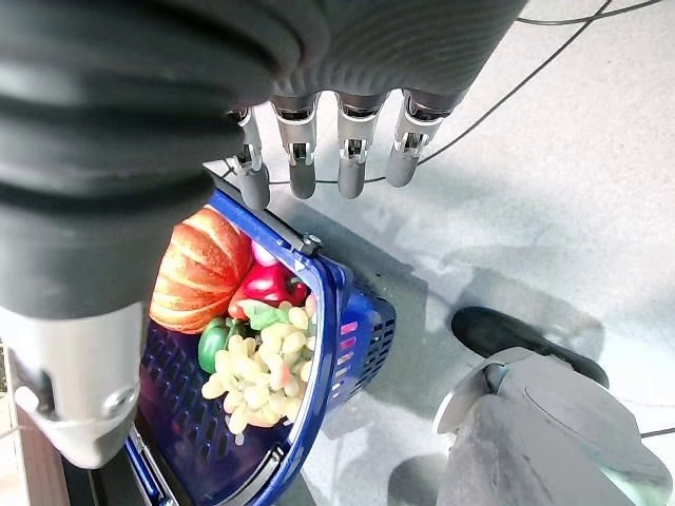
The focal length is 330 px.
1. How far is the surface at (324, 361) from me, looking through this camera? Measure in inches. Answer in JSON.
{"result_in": 10.7}
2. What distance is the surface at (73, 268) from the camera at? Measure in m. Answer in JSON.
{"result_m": 0.045}
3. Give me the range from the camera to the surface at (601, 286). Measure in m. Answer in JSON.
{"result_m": 0.478}
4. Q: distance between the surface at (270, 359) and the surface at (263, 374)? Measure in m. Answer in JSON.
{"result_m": 0.018}
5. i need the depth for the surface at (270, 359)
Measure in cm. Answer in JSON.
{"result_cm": 39.5}
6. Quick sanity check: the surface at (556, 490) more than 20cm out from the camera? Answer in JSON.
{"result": false}
